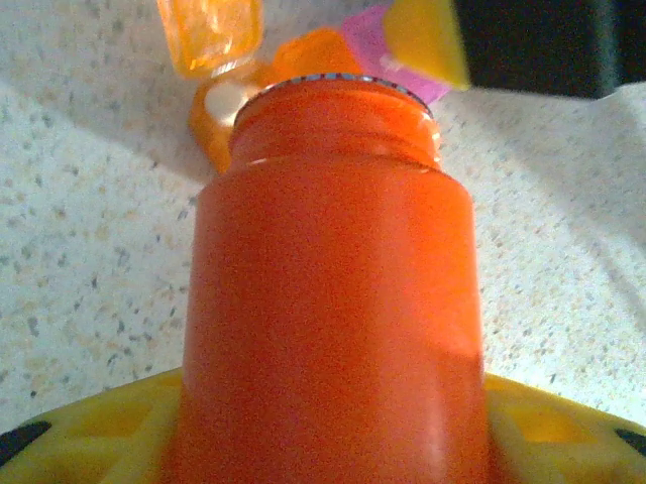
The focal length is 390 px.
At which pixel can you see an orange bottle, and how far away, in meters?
[328,303], 0.052 meters

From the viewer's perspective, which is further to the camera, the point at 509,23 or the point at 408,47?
the point at 408,47

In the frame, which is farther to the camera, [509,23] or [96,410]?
[509,23]

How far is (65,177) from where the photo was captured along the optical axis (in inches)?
4.28

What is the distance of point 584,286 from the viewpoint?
211 millimetres

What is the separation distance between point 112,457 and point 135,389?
1.7 cm

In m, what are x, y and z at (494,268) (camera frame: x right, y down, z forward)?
(0.079, 0.013, 0.180)

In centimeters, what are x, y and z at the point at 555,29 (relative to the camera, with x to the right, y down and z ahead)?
(5.6, -5.1, 9.3)

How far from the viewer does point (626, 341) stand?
222 mm

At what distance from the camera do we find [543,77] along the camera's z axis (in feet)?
0.328

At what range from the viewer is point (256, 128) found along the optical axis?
0.218 feet

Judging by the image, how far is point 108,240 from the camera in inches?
4.39

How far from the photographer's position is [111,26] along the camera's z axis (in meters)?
0.119

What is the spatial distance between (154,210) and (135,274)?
20 millimetres

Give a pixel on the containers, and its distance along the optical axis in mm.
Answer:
[303,50], 123 mm

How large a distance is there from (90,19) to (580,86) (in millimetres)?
139

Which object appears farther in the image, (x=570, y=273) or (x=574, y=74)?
(x=570, y=273)

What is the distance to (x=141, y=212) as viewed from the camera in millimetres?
116
